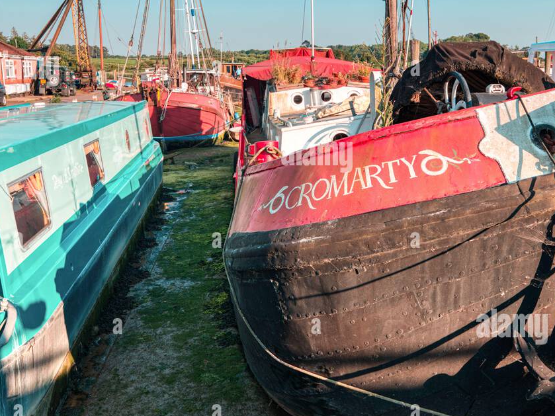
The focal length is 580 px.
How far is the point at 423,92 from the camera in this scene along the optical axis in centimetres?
503

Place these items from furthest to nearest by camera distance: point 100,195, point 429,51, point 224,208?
1. point 224,208
2. point 100,195
3. point 429,51

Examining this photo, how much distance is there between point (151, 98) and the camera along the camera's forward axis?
1827cm

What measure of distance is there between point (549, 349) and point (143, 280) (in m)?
5.45

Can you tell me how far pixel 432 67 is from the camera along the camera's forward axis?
4.50 m

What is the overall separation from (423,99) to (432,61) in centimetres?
72

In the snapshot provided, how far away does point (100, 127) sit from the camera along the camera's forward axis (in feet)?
26.5

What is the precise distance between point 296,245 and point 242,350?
8.47 feet

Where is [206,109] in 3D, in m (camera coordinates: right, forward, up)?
(-2.25, 18.59, 3.13)

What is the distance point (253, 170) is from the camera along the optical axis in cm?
495

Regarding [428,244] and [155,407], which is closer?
[428,244]

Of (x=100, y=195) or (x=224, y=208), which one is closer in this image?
(x=100, y=195)

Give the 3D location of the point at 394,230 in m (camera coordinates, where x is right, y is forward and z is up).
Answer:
(0.65, 3.23, -0.12)

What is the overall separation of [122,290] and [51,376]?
2.67 meters

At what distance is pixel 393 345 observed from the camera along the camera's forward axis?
345 cm

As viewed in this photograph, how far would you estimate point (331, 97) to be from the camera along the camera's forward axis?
30.9 feet

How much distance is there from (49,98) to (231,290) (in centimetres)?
3393

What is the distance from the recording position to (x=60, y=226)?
567 cm

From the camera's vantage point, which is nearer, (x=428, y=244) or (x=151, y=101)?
(x=428, y=244)

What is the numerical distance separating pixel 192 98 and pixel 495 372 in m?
16.0

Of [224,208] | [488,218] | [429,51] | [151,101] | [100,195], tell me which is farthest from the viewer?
[151,101]

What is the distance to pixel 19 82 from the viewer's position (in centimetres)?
4438

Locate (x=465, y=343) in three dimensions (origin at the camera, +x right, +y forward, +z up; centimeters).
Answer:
(111, 343, -80)
